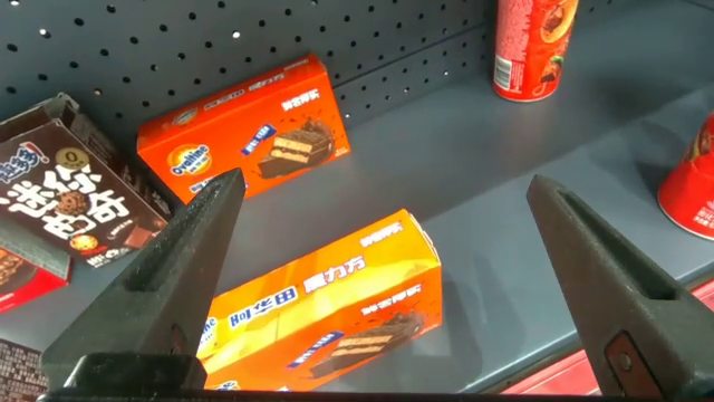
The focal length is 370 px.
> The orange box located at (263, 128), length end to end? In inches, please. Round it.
I'd guess 7 inches.
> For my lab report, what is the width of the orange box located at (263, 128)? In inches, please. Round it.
Around 4 inches across.
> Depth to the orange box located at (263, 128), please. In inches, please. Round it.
Close to 13 inches.
